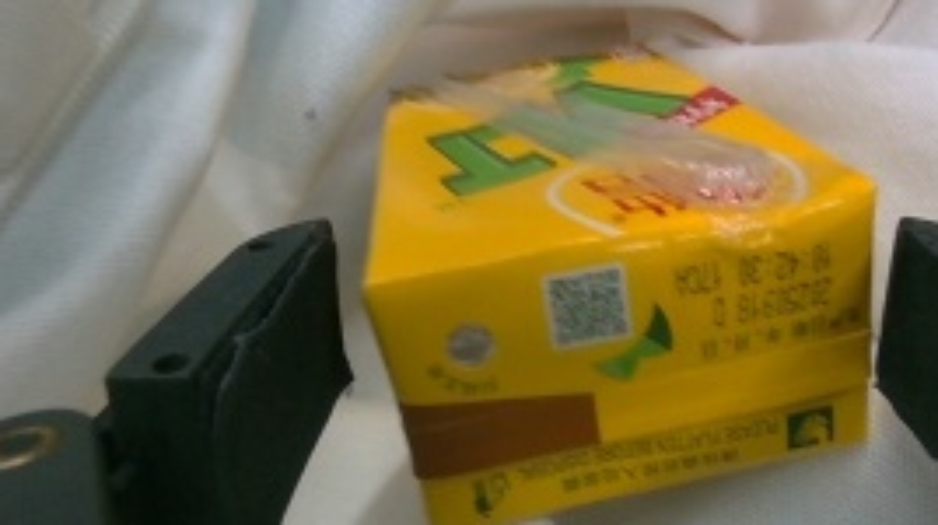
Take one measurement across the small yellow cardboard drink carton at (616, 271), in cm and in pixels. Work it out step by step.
Physical span ≈ 5.5 cm
Edge pixels: (374, 327), (873, 213)
Apparent span = √((873 - 374)² + (327 - 213)²) = 512 px
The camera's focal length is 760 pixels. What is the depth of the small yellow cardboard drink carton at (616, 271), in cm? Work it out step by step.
Distance from the camera = focal length × physical span / apparent span = 760 × 5.5 / 512 = 8.2 cm
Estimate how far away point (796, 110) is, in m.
0.171
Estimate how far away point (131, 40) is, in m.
0.118
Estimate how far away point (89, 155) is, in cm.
10.9
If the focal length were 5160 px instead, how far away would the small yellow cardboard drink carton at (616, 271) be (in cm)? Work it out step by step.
Distance from the camera = focal length × physical span / apparent span = 5160 × 5.5 / 512 = 55.4 cm
